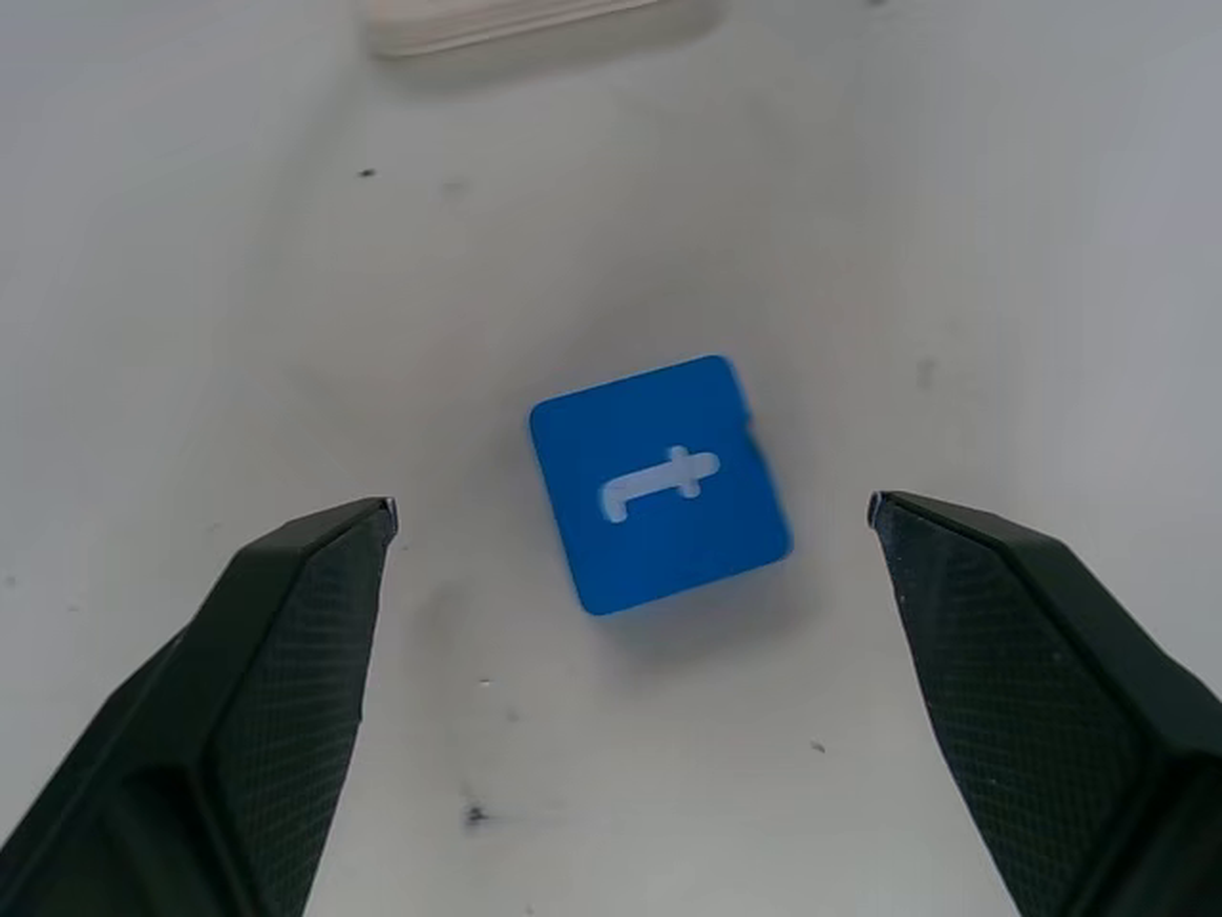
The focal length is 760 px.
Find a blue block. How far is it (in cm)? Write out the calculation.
Pixel: (655, 472)
Endpoints: (626, 379), (691, 587)
Size in pixels = √((691 - 626)² + (587 - 379)²) = 218 px
Real size ≈ 3.2 cm
Distance = focal length × real size / size in pixels = 760 × 3.2 / 218 = 11.2 cm
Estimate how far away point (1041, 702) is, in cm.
6.7
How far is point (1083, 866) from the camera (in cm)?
6.2
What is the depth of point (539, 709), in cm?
11.3
